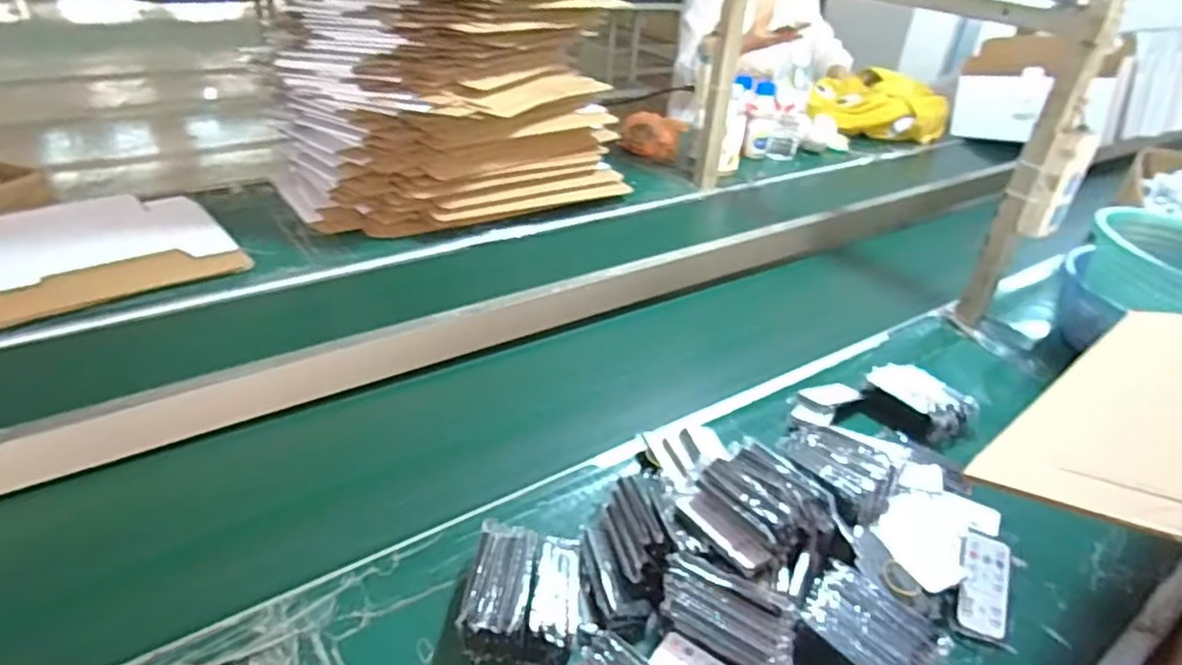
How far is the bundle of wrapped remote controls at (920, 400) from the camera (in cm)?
79.1
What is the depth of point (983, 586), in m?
0.573
